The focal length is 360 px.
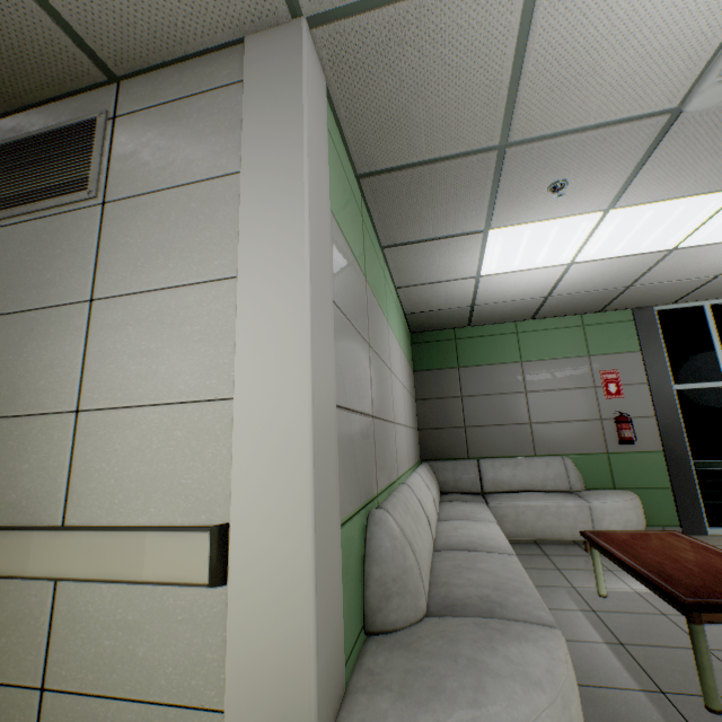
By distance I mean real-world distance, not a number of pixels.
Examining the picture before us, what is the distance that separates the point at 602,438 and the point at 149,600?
605 cm

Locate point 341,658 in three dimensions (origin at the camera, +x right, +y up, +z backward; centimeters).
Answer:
(-7, -105, -128)

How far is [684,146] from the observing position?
96.1 inches

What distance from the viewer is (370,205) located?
9.52 ft

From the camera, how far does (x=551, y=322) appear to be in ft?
19.5

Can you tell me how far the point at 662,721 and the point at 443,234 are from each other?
3448 mm

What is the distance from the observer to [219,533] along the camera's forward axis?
3.92ft

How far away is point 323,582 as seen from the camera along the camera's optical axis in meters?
1.18

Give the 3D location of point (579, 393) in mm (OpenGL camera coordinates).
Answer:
(3399, -501, -5621)

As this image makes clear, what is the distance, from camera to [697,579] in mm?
2205

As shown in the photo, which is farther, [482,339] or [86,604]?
[482,339]

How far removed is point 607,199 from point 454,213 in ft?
4.07

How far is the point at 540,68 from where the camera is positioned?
1876 mm

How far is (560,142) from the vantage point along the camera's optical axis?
7.75ft

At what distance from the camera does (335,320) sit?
5.70 ft

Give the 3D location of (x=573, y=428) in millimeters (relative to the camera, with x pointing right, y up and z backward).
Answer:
(3263, -1030, -5539)

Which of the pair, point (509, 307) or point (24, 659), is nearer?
point (24, 659)

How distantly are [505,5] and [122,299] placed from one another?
2119mm

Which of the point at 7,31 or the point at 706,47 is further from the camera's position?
the point at 706,47

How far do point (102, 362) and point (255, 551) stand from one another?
1.02m

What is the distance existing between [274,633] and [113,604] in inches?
25.1

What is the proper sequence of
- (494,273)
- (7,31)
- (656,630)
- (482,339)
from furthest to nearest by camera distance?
1. (482,339)
2. (494,273)
3. (656,630)
4. (7,31)

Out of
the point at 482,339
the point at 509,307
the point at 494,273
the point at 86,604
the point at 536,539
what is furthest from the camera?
the point at 482,339
